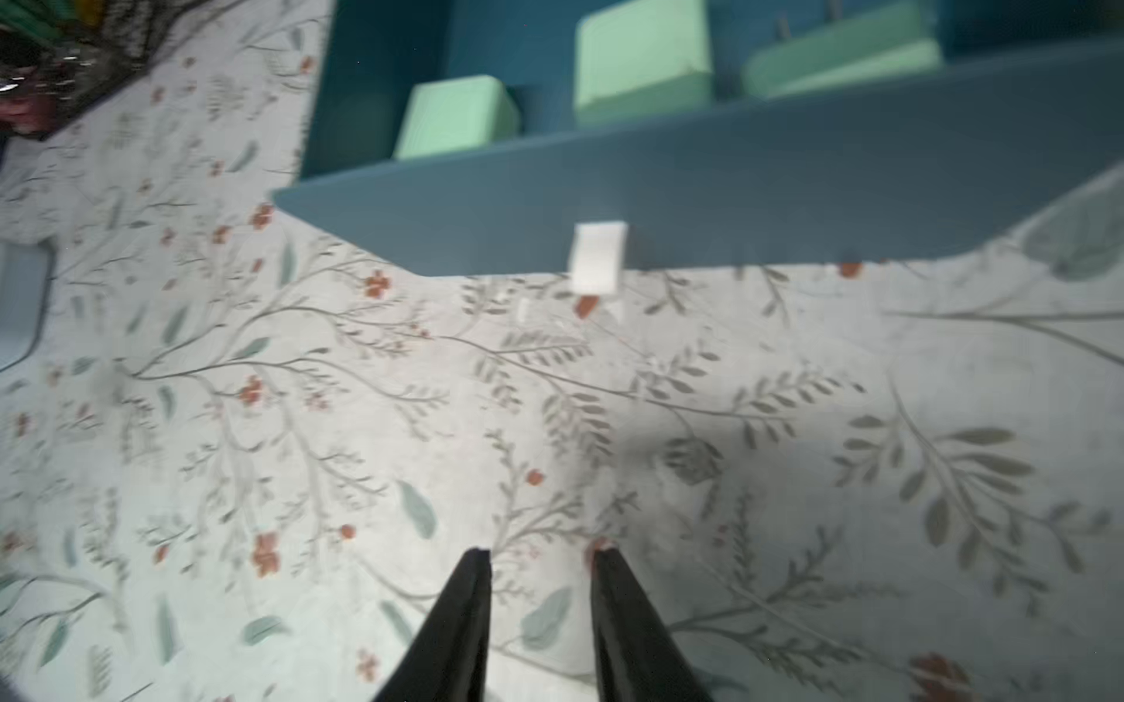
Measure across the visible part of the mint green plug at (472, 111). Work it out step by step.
Actual size ≈ 4.4 cm
Edges: (403, 123), (514, 105)
Size in the image = √((514 − 403)² + (123 − 105)²) = 112 px
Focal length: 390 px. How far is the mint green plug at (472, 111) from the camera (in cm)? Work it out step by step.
Depth = focal length × actual size ÷ size in the image = 390 × 4.4 ÷ 112 = 15.3 cm
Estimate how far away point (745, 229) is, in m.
0.10
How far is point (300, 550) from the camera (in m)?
0.17
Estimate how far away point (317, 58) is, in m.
0.24
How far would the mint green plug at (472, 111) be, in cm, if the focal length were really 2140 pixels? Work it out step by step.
Depth = focal length × actual size ÷ size in the image = 2140 × 4.4 ÷ 112 = 84.1 cm
